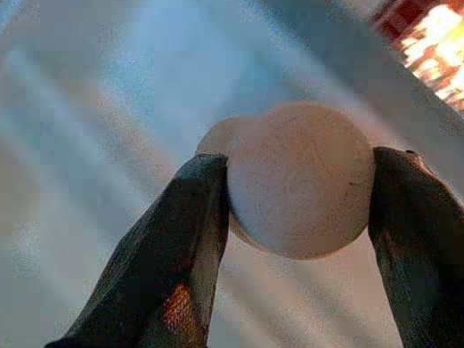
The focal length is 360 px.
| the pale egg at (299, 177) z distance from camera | 8.4 centimetres |
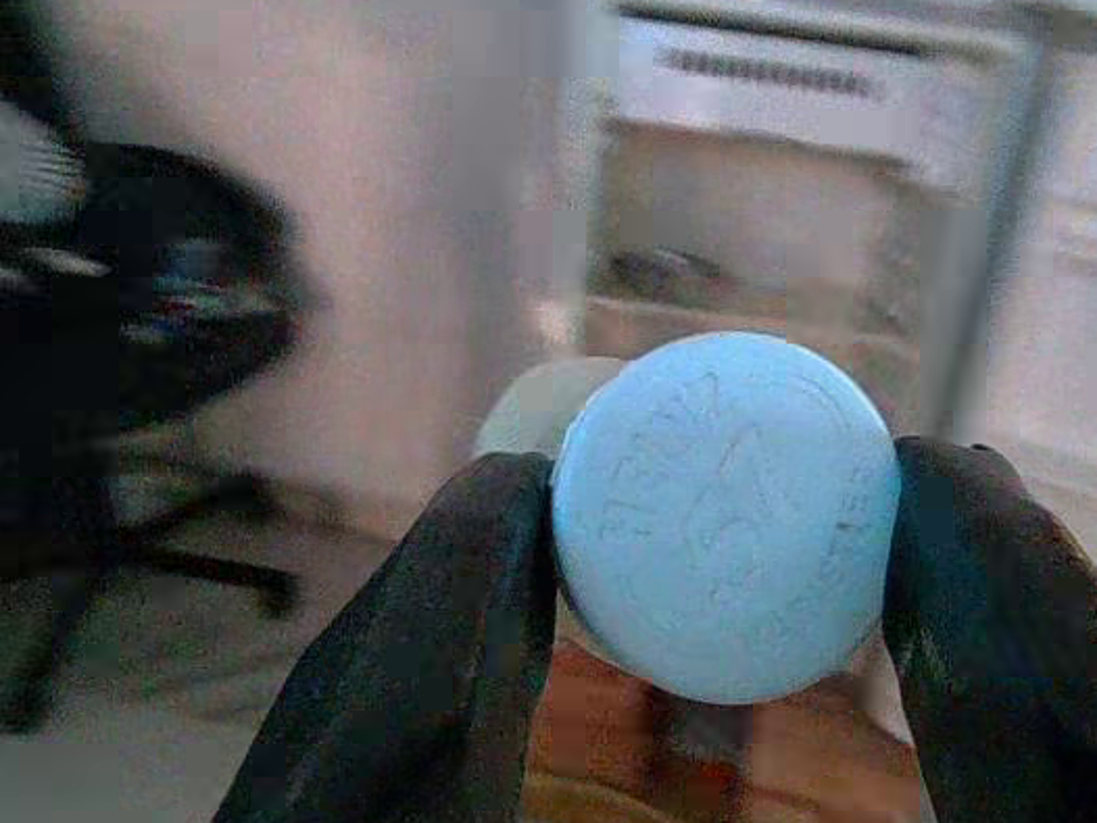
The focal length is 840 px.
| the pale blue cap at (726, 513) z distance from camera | 8.9 centimetres |
